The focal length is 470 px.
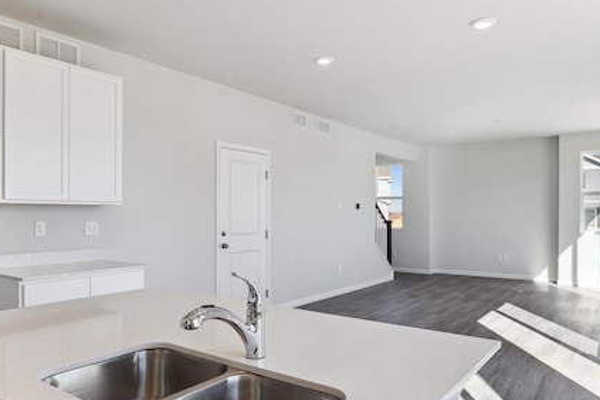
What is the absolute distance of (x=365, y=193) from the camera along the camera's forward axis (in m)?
7.75

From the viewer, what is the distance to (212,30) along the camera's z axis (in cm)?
369

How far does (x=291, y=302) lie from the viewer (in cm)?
597

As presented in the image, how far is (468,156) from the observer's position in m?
9.39

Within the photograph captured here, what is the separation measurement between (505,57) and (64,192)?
382cm

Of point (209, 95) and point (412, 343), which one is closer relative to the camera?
point (412, 343)

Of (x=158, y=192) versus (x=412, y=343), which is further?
(x=158, y=192)

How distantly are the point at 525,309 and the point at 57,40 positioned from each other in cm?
594

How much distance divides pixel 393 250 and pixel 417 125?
3384 mm

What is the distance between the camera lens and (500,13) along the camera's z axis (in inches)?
134

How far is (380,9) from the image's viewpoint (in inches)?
132

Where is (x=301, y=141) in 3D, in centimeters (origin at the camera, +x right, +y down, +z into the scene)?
(2, -76, 632)

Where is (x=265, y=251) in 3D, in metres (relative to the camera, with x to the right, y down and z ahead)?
(-0.40, 0.63, 5.59)

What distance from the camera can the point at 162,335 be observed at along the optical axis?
154cm

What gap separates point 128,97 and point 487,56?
315 centimetres

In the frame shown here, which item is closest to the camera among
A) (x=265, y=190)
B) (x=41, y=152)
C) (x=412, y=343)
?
(x=412, y=343)

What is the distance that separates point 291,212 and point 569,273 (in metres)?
5.33

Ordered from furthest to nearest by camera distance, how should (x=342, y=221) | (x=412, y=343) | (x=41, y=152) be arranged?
(x=342, y=221) → (x=41, y=152) → (x=412, y=343)

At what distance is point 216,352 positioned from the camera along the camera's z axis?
136 centimetres

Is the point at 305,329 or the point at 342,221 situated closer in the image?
the point at 305,329

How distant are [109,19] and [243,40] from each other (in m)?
0.99

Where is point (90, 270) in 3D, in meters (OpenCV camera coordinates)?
(-1.46, 0.49, 3.25)

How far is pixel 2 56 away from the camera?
3.11 m
